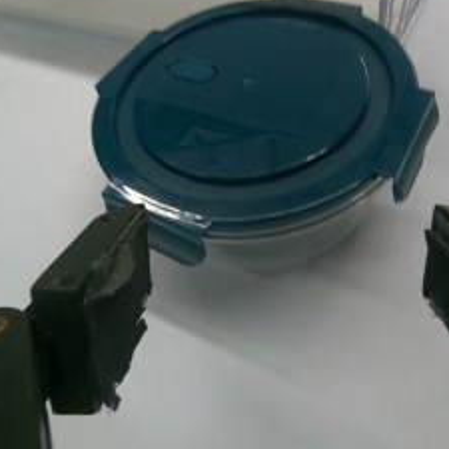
To fit around the round container at [268, 114], the fingers should spread 144 mm.
Looking through the camera, the round container at [268, 114] is about 191 mm away.
